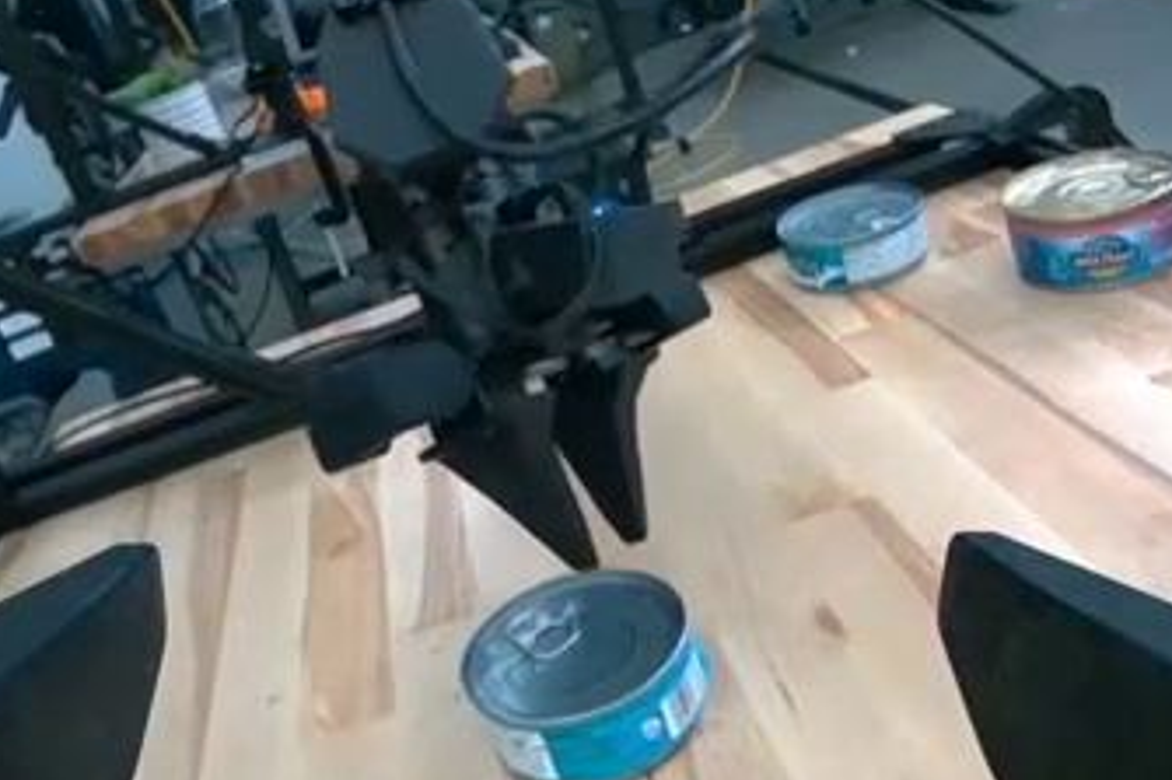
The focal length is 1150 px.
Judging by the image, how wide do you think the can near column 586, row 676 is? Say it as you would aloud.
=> Three inches.
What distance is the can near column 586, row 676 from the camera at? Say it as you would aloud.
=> Sixteen inches.
